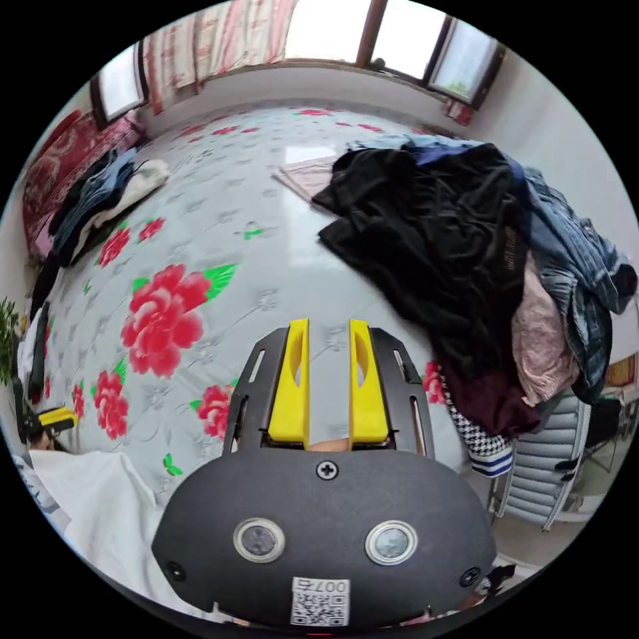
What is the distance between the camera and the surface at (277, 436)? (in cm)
around 5.9 cm

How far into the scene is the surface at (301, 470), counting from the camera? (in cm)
around 4.4 cm

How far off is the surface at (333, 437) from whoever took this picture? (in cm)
around 24.2 cm

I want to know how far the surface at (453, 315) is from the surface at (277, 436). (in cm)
around 32.9 cm

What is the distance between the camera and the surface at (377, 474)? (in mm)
around 42 mm

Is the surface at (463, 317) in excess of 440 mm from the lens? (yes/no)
no

